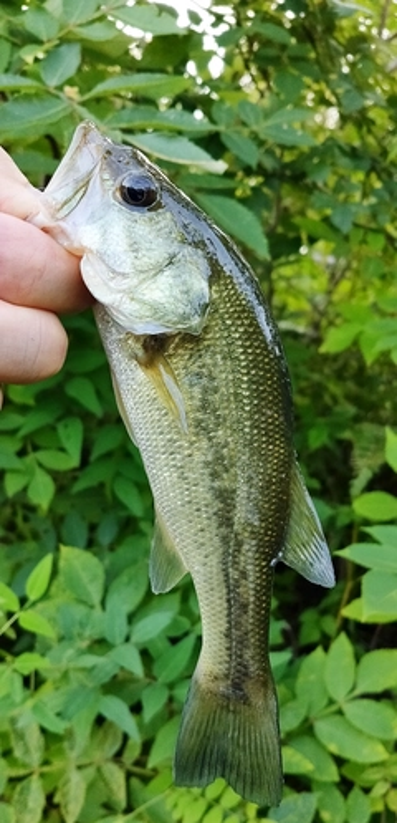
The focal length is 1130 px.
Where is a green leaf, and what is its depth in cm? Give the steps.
Position in the image: (159, 120)
Edges: (106, 118), (215, 126)
Span in pixels = √((215 − 106)² + (126 − 118)²) = 109 px
Actual span ≈ 4.5 cm
Distance = focal length × actual span / span in pixels = 1130 × 4.5 / 109 = 46.7 cm
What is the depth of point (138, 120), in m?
0.47
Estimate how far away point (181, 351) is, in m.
0.41
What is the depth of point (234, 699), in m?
0.44
